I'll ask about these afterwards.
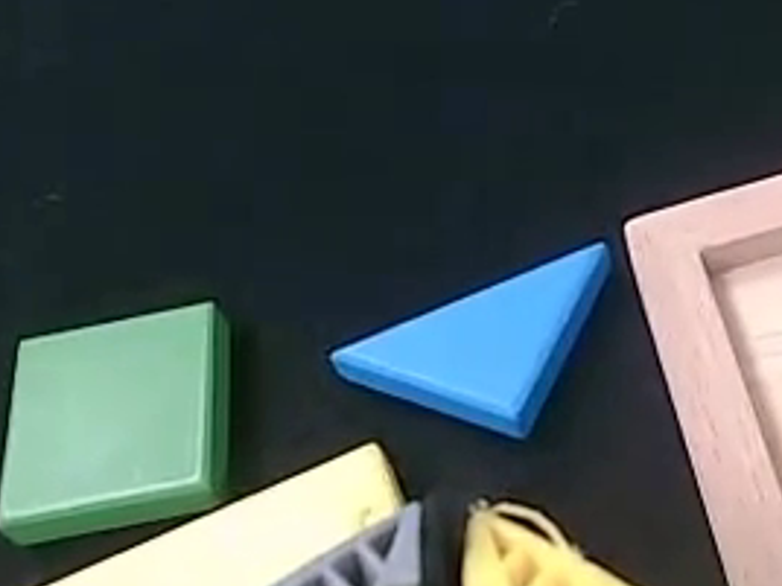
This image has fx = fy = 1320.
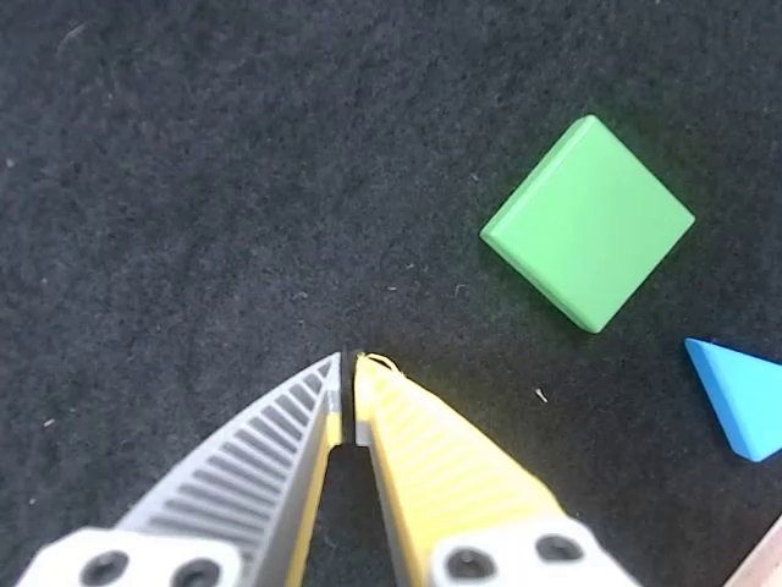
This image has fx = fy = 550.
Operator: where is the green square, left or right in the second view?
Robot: Right.
